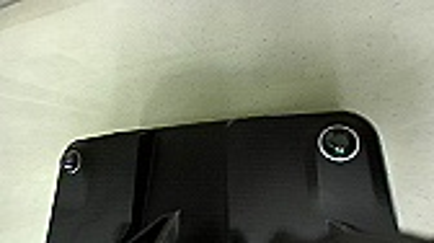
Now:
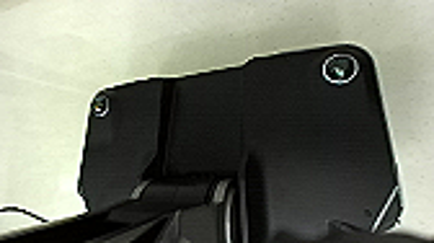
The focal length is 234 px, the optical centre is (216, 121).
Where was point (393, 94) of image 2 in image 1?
[395, 144]
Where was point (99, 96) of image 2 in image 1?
[70, 151]
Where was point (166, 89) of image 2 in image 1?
[143, 144]
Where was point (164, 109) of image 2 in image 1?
[141, 170]
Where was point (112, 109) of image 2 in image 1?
[84, 166]
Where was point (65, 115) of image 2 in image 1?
[44, 149]
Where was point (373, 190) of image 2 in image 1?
out of view
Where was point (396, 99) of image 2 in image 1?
[398, 150]
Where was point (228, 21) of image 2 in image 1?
[217, 56]
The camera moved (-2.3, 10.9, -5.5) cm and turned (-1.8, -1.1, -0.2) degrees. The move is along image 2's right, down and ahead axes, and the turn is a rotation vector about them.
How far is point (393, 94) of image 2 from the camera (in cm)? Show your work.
Same point in image 1: (395, 144)
Lens distortion: small
Without the rotation = (395, 144) rotated by (1.8, 1.1, 0.2) degrees = (402, 138)
Disparity in y = 138 − 94 = 44 px
Pixels from centre = 138 − 121 = 17 px
Depth = (focal length × move down − pixels from centre × move ahead) ÷ disparity = (234 × 10.9 − 17 × (-5.5)) ÷ 44 = (2550.6 − (-93.5)) ÷ 44 = 2644.1 ÷ 44 = 60.1 cm
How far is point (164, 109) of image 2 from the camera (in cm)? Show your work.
Same point in image 1: (141, 170)
Lens distortion: small
Without the rotation = (141, 170) rotated by (1.8, 1.1, 0.2) degrees = (146, 162)
Disparity in y = 162 − 109 = 53 px
Pixels from centre = 162 − 121 = 41 px
Depth = (focal length × move down − pixels from centre × move ahead) ÷ disparity = (234 × 10.9 − 41 × (-5.5)) ÷ 53 = (2550.6 − (-225.5)) ÷ 53 = 2776.1 ÷ 53 = 52.4 cm
